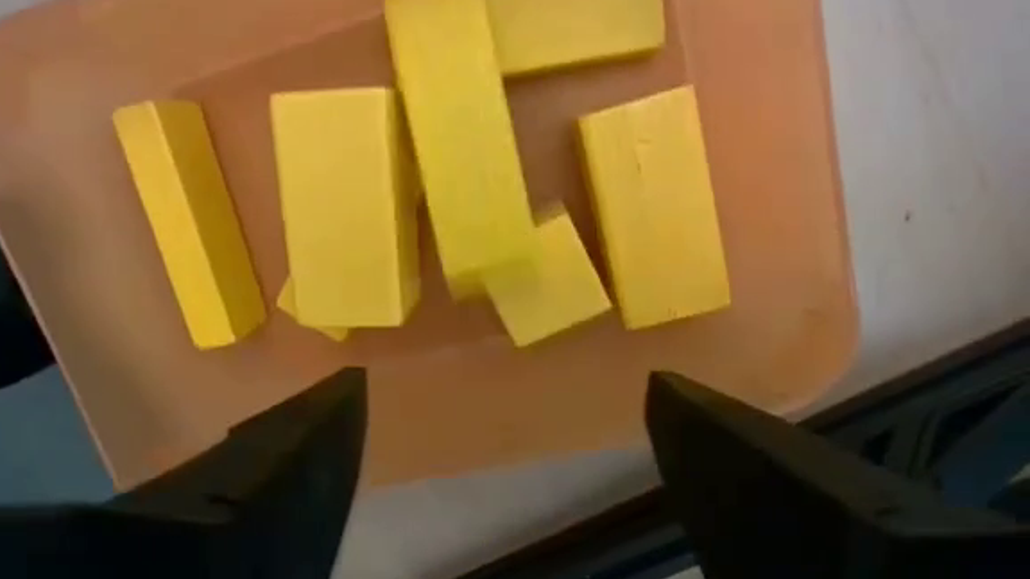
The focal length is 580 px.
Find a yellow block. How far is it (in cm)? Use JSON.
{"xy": [160, 126], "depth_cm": 16.9}
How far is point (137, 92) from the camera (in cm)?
19.8
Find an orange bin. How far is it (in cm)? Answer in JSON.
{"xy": [219, 33], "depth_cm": 18.9}
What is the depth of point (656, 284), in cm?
15.8
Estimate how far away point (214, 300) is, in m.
0.180
